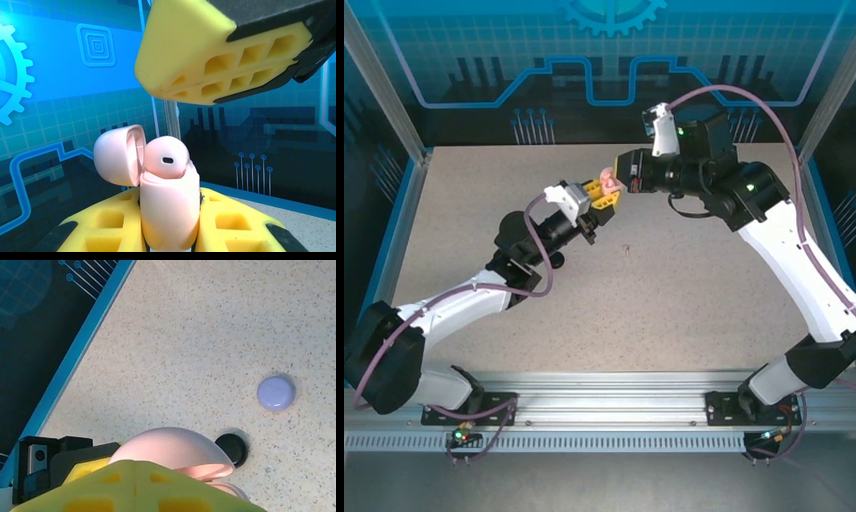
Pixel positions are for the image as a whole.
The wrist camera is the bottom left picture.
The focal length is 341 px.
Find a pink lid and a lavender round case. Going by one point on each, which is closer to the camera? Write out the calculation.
Pink lid: pixel (173, 450), depth ≈ 10.9 cm
Lavender round case: pixel (277, 392), depth ≈ 46.6 cm
Comparison: 10.9 < 46.6
Closer to the camera: pink lid
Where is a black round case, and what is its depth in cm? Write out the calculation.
Position in the image: (231, 447)
Opposite edges: (223, 434), (245, 460)
Span in pixels = √((245 − 223)² + (460 − 434)²) = 34 px
Physical span ≈ 4.5 cm
Distance = focal length × physical span ÷ span in pixels = 341 × 4.5 ÷ 34 = 45.1 cm
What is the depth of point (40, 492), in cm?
16.1
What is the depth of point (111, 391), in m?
0.675
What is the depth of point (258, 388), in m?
0.488
